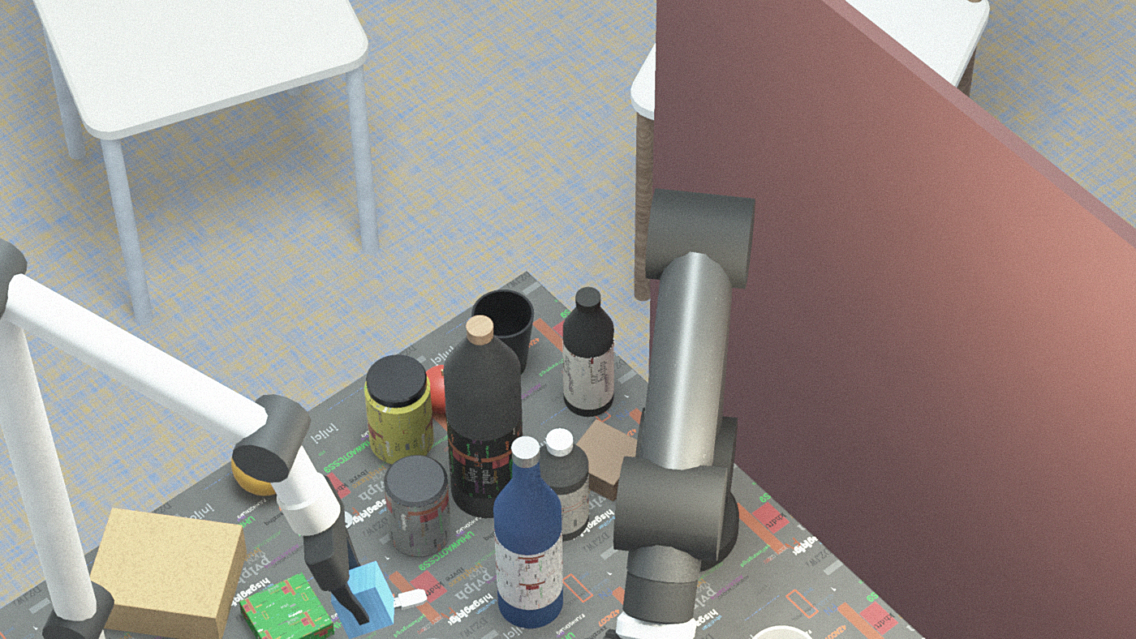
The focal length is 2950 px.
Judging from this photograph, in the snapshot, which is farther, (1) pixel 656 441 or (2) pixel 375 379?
(2) pixel 375 379

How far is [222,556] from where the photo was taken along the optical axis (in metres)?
3.404

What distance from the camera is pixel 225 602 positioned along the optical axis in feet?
11.127

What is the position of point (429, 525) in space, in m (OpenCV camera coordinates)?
(-0.160, 0.238, 3.419)

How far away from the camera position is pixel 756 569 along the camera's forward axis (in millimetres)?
3454

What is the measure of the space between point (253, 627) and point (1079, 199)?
105.8 cm

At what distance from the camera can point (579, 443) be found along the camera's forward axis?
11.577 feet

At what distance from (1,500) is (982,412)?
1.664m

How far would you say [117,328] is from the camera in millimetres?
2786

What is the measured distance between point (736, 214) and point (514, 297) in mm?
516

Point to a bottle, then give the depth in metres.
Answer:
(567, 480), 3.395 metres

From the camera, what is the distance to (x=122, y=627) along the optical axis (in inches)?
133.91

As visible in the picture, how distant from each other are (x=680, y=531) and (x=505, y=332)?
2.178 feet

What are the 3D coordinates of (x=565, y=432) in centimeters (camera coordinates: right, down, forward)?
(-0.3, 13.0, 338.5)

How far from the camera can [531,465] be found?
3198 mm

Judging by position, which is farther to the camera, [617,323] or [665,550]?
[617,323]

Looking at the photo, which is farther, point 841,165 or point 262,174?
point 262,174

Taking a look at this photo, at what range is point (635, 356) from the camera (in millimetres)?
4608
